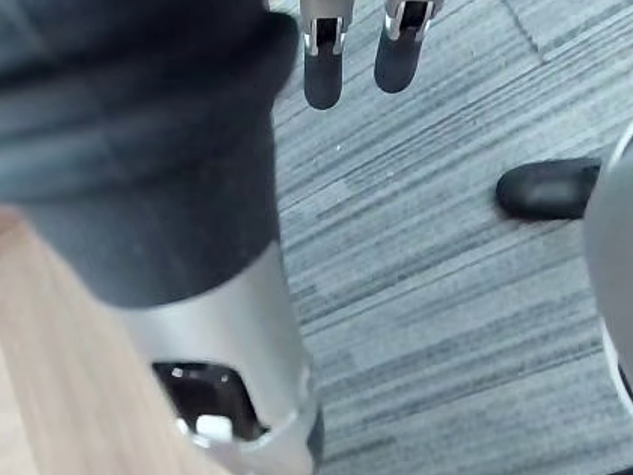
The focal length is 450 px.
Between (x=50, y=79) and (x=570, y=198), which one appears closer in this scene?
(x=50, y=79)

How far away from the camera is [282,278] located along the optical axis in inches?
3.19

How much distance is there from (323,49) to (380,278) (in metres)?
0.473

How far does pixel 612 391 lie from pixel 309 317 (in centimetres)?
34.9

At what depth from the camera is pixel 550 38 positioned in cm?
54.8

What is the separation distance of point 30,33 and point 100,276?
3.2 cm

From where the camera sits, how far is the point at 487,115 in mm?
571

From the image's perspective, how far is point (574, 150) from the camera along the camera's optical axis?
544mm

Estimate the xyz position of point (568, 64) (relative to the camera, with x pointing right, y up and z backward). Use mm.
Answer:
(282, 197, -543)

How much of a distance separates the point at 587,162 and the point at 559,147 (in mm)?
32

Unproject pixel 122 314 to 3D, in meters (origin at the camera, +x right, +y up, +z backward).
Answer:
(-0.029, -0.012, -0.067)

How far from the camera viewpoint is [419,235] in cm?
59.8

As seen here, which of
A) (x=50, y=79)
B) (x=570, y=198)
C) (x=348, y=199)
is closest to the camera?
(x=50, y=79)

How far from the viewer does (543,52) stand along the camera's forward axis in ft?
1.808

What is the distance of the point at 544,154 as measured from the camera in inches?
21.77

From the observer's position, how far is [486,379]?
57.9 centimetres

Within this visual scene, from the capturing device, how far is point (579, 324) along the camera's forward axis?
1.797 ft

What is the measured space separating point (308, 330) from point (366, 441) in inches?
6.21

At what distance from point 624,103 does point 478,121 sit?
14.4 cm

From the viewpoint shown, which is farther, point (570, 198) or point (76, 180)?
point (570, 198)

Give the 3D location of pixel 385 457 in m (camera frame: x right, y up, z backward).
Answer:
(0.085, -0.283, -0.619)

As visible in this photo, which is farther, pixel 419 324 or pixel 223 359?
pixel 419 324

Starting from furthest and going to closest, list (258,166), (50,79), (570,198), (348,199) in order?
(348,199) > (570,198) > (258,166) > (50,79)
